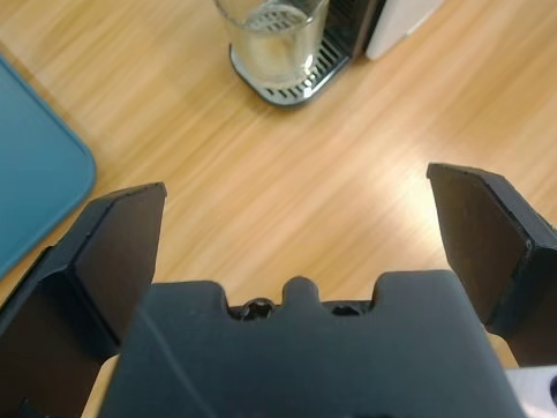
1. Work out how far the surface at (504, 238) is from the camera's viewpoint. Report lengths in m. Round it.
0.08 m.
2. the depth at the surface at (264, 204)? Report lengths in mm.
296 mm.
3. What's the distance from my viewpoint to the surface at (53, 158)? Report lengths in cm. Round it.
31 cm.
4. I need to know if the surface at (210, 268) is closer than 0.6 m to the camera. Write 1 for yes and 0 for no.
1
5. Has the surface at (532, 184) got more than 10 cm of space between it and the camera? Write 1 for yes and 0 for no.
1
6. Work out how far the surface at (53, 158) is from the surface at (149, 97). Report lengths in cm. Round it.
10 cm.
